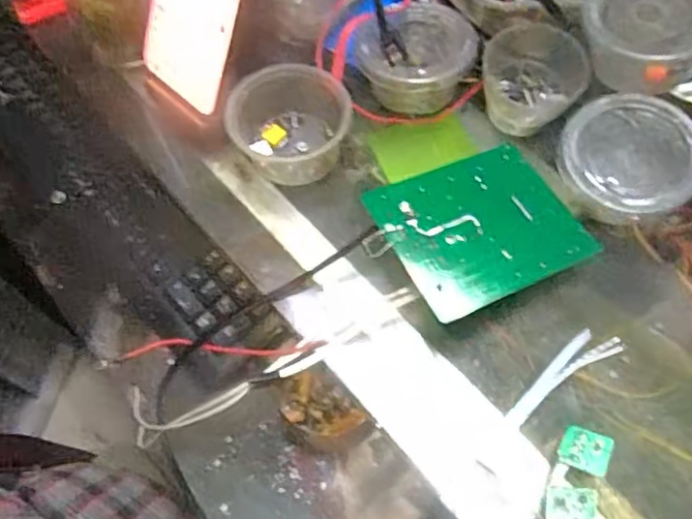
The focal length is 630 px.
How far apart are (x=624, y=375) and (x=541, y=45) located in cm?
23.8

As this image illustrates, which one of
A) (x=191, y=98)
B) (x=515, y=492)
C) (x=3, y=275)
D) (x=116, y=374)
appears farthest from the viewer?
(x=116, y=374)

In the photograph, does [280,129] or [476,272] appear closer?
[476,272]

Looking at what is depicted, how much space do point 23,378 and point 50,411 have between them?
0.119 meters

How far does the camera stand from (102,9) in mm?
446

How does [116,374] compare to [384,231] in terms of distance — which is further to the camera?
[116,374]

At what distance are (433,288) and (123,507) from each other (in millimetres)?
326

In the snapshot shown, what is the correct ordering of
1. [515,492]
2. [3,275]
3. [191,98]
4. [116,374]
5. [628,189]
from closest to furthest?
1. [515,492]
2. [628,189]
3. [191,98]
4. [3,275]
5. [116,374]

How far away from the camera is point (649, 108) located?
1.235 feet

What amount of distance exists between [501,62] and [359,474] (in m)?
0.302

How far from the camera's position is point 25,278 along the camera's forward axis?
37.60 inches

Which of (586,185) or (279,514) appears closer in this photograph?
(586,185)

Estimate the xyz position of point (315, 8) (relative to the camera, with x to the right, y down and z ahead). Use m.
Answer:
(-0.021, -0.176, 0.441)

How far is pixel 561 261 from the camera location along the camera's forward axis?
1.191ft

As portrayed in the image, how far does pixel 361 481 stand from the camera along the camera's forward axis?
0.446m

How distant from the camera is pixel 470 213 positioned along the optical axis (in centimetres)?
37.6

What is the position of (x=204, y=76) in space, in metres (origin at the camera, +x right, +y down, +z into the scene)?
(-0.091, -0.119, 0.409)

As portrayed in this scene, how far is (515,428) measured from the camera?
340mm

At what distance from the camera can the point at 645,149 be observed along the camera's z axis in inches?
14.61

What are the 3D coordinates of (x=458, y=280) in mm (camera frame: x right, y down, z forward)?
(62, 12, 349)

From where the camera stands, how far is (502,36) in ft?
1.332

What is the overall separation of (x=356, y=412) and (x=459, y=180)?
186mm

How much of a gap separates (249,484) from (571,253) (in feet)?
0.897
